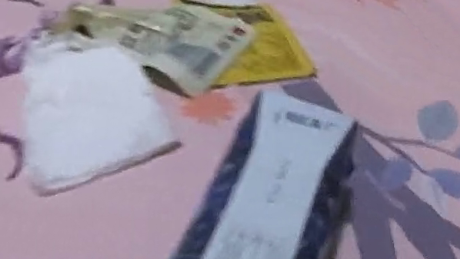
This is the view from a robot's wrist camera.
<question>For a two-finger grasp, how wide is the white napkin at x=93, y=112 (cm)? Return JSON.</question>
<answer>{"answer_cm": 7.2}</answer>
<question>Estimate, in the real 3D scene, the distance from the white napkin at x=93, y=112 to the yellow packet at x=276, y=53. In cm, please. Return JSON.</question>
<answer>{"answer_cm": 12.7}</answer>
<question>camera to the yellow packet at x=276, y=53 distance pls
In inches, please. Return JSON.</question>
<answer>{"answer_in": 11.9}</answer>
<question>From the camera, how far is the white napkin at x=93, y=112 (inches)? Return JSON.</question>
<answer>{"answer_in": 9.9}</answer>
